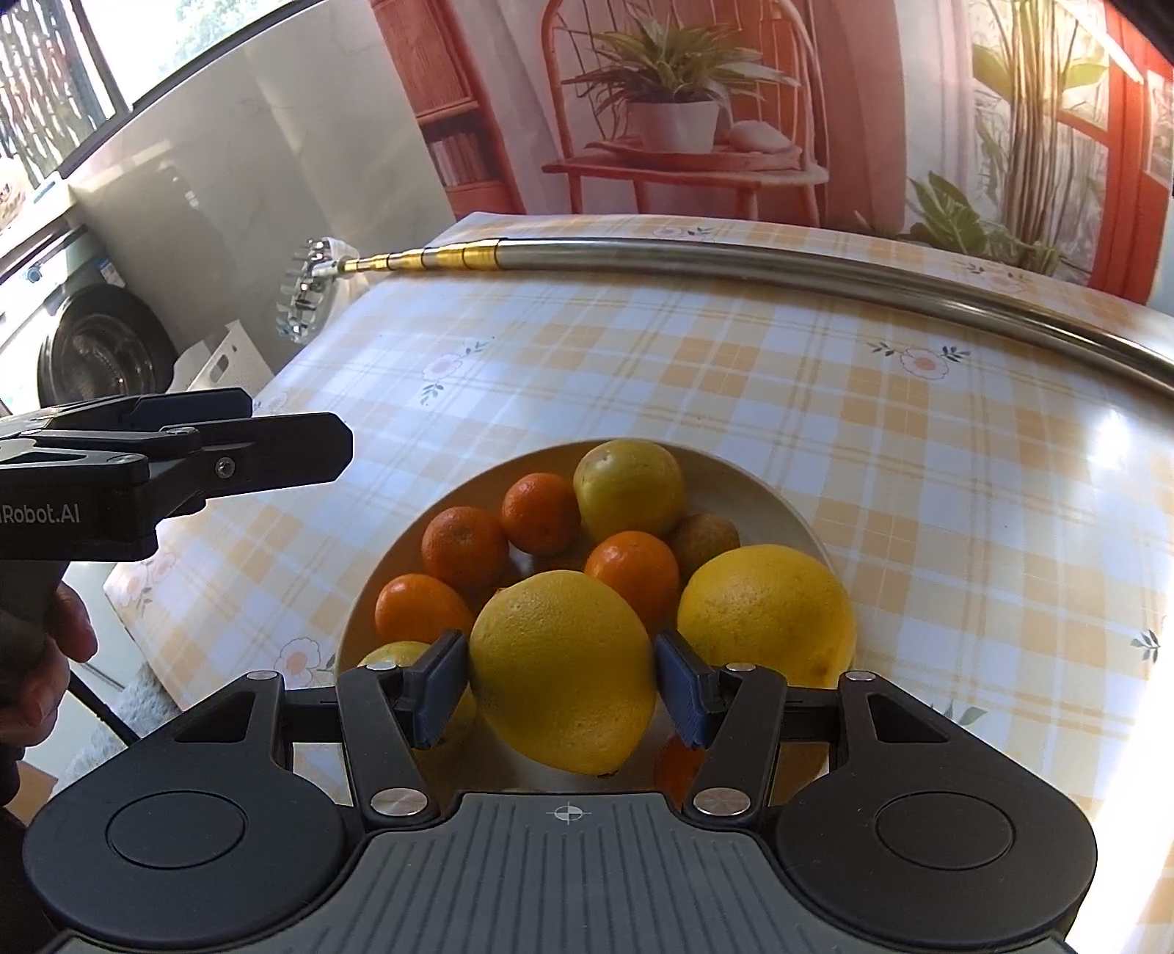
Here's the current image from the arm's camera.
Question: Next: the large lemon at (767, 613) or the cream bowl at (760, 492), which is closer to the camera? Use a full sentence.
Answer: Between the large lemon at (767, 613) and the cream bowl at (760, 492), the one more in the foreground is the large lemon.

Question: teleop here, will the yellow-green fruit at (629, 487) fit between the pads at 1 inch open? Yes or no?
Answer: No.

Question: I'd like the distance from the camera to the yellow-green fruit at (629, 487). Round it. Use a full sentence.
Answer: The yellow-green fruit at (629, 487) has a depth from the camera of 19 centimeters.

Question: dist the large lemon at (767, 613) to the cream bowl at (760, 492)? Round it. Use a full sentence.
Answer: Taking depth into account, the large lemon at (767, 613) and the cream bowl at (760, 492) are 10 centimeters apart.

